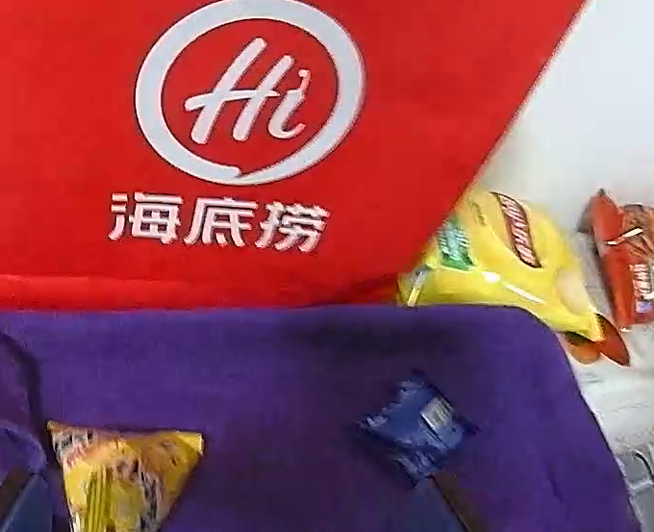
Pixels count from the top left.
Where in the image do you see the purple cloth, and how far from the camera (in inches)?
(290, 407), 11.8 inches
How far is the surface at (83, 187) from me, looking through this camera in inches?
8.6
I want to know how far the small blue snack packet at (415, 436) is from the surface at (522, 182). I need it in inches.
10.7
